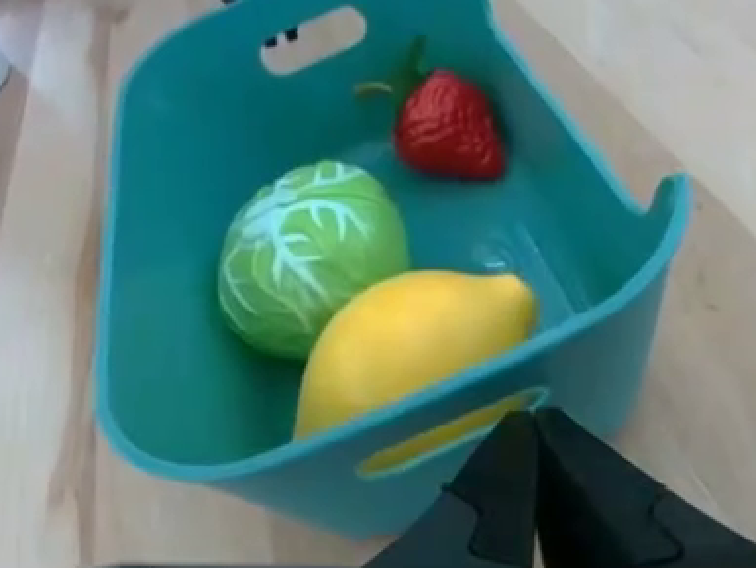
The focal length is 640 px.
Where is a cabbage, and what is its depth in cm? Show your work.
Pixel: (315, 246)
Endpoints: (227, 320), (382, 187)
Span in the image = √((382 - 227)² + (320 - 187)²) = 204 px
True span ≈ 4.9 cm
Distance = focal length × true span / span in the image = 640 × 4.9 / 204 = 15.4 cm
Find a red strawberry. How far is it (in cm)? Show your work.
Pixel: (446, 136)
Endpoints: (398, 155), (479, 93)
Span in the image = √((479 - 398)² + (155 - 93)²) = 102 px
True span ≈ 3.1 cm
Distance = focal length × true span / span in the image = 640 × 3.1 / 102 = 19.5 cm
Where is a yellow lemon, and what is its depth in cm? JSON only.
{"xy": [432, 321], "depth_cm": 12.3}
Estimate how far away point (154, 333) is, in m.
0.131
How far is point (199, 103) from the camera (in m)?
0.186
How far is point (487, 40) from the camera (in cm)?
18.0
